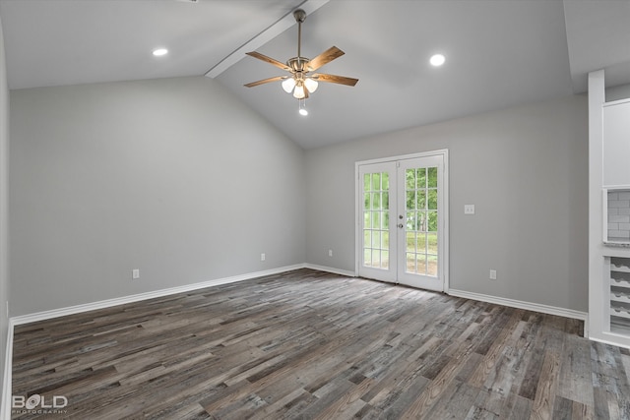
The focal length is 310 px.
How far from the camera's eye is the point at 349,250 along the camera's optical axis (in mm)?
5645

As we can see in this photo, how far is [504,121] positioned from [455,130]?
604mm

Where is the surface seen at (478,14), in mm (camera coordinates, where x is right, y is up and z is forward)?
(1512, 1807, 2816)

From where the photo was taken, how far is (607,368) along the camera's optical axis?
2.36 m

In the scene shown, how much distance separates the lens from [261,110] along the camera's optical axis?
5.43 meters

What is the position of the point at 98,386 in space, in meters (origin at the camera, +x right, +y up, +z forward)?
(-1.53, -1.25, 2.16)

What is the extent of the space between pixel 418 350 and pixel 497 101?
3158mm

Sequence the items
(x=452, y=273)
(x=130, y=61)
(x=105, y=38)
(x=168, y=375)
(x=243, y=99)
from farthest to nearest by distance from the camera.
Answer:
(x=243, y=99) > (x=452, y=273) > (x=130, y=61) > (x=105, y=38) > (x=168, y=375)

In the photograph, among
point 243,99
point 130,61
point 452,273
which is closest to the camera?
point 130,61

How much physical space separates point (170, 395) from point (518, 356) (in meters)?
2.71

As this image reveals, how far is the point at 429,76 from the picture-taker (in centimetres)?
370

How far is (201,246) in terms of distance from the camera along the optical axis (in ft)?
15.6

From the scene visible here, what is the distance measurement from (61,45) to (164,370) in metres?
2.89

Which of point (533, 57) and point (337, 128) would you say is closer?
point (533, 57)

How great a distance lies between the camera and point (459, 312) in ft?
11.9

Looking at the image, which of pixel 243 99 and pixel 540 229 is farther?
pixel 243 99

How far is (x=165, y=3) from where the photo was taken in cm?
252

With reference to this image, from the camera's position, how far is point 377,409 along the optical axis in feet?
6.25

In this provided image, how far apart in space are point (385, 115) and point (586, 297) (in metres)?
3.32

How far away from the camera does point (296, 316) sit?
3.52m

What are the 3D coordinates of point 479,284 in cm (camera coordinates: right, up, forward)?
(223, -101, 412)

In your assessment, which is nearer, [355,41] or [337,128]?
[355,41]

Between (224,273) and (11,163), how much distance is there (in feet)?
9.65
